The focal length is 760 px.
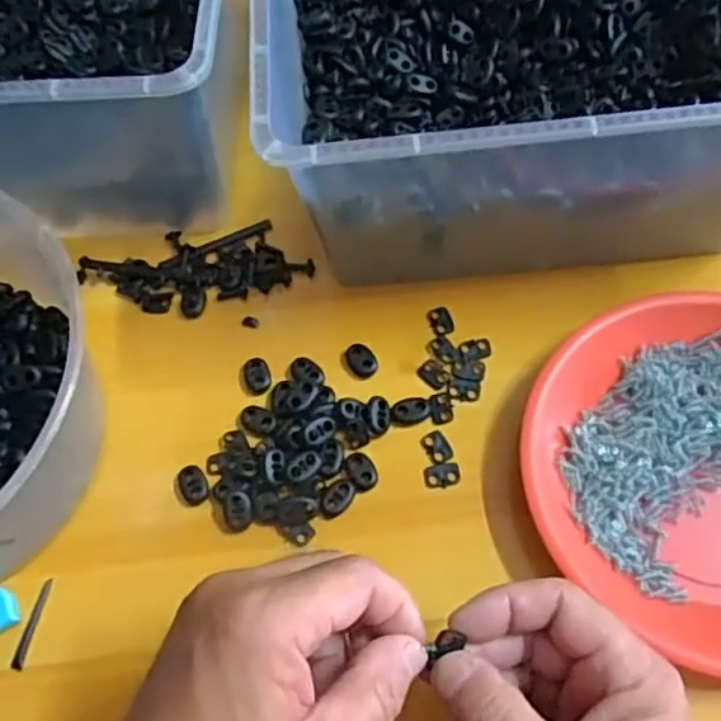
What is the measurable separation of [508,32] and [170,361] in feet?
1.023

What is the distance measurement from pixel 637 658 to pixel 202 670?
154 mm

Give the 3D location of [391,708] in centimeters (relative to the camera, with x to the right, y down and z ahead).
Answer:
(1.1, 12.2, 26.8)

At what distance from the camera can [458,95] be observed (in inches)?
18.63

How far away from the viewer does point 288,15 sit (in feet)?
1.577

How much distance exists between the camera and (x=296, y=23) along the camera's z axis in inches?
18.92

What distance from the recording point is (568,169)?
15.47 inches

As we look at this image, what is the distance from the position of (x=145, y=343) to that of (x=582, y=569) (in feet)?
0.907

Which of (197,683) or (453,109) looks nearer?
(197,683)

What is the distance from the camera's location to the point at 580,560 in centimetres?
36.8

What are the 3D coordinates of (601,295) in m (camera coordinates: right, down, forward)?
(0.145, -0.039, 0.459)

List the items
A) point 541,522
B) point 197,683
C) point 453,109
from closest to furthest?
point 197,683 → point 541,522 → point 453,109

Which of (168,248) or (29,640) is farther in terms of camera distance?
(168,248)

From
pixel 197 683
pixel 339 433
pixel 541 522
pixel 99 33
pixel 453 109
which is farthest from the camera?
pixel 99 33

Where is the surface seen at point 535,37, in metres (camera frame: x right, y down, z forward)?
(0.115, -0.213, 0.503)

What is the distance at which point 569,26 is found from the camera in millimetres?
498

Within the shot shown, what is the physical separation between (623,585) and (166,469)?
24.4 centimetres

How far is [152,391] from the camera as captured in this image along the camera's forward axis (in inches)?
17.43

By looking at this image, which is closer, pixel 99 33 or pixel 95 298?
pixel 95 298

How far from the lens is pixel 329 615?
26.4 cm

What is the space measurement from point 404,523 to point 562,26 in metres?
0.339

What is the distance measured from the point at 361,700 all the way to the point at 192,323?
264mm

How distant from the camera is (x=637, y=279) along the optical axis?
45.9 centimetres
